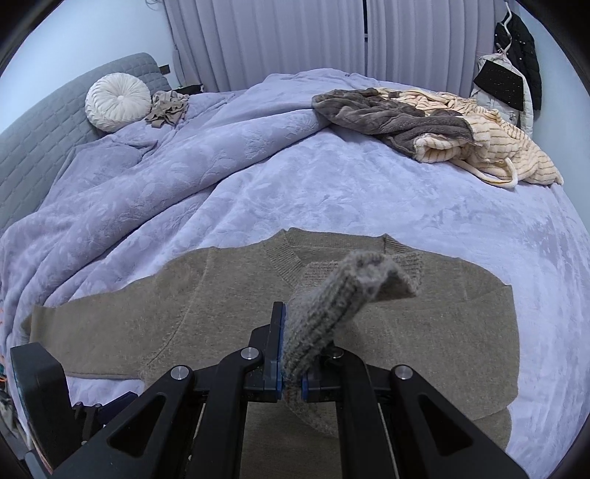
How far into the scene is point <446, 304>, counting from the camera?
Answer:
8.2 inches.
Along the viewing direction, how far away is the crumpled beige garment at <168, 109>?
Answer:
28.6 inches.
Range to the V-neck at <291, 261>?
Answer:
10.5 inches.
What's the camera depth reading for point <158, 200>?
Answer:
13.2 inches.
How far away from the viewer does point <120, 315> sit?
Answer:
9.2 inches.
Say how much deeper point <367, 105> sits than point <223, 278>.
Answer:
10.8 inches.
